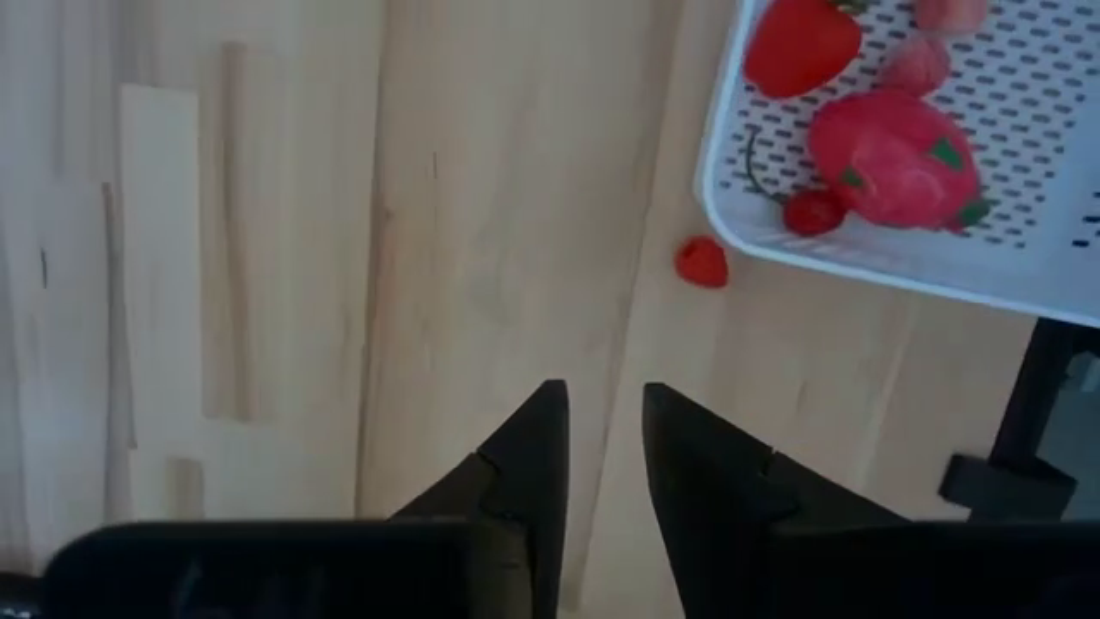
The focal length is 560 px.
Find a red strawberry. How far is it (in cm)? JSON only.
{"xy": [700, 255], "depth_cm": 26.4}
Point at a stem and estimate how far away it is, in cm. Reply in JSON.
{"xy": [753, 131], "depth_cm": 26.1}
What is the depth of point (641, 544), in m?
0.317
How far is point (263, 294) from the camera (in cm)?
29.9
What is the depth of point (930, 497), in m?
0.298
